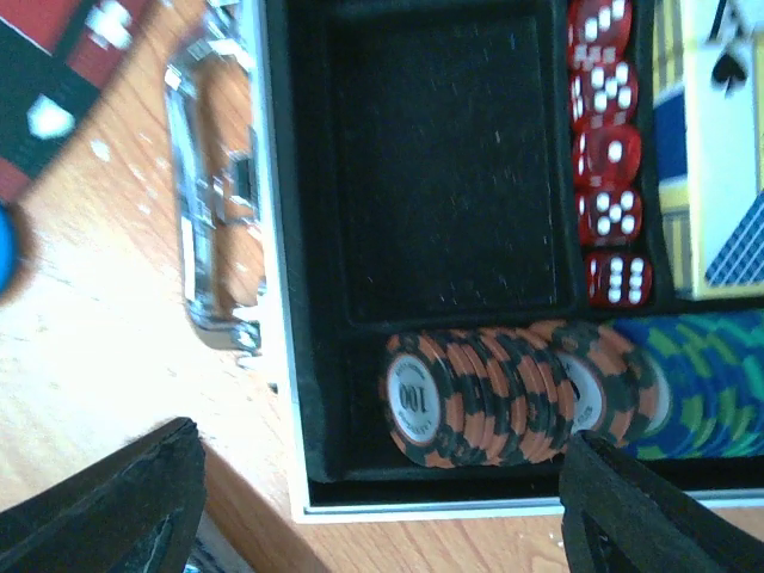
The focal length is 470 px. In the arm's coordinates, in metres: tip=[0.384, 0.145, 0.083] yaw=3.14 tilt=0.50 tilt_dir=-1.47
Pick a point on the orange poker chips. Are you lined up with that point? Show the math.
Orange poker chips: at (478, 400)
Spot straight below the gripper: (397, 393)
Gap right in the image ≈ 0.022 m
Gap up in the image ≈ 0.002 m
Image right, in the arm's axes = (cos(yaw), sin(yaw)) = (cos(3.14), sin(3.14)) = (-1.000, 0.002)
Image up, in the arm's axes = (-sin(yaw), cos(yaw)) = (-0.002, -1.000)
Move = gap right · image right + gap up · image up = 0.022 · (-1.000, 0.002) + 0.002 · (-0.002, -1.000) = (-0.022, -0.002) m
Goal = tip + move = (0.384, 0.145) + (-0.022, -0.002) = (0.362, 0.143) m
Distance to move = √((-0.022)² + (-0.002)²) = 0.022 m
Lined up (within 0.02 m)? 0.022 ≥ 0.02, so no
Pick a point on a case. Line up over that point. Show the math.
Case: at (442, 178)
Spot straight below the gripper: (397, 393)
Gap right in the image ≈ 0.015 m
Gap up in the image ≈ 0.069 m
Image right, in the arm's axes = (cos(yaw), sin(yaw)) = (cos(3.14), sin(3.14)) = (-1.000, 0.002)
Image up, in the arm's axes = (-sin(yaw), cos(yaw)) = (-0.002, -1.000)
Move = gap right · image right + gap up · image up = 0.015 · (-1.000, 0.002) + 0.069 · (-0.002, -1.000) = (-0.015, -0.069) m
Goal = tip + move = (0.384, 0.145) + (-0.015, -0.069) = (0.369, 0.076) m
Distance to move = √((-0.015)² + (-0.069)²) = 0.071 m
Lined up to begin with (within 0.02 m)? 0.071 ≥ 0.02, so no
